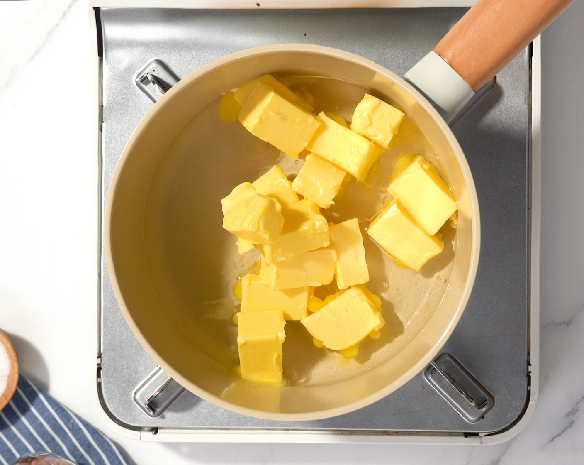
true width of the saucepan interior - 7.2 inches.
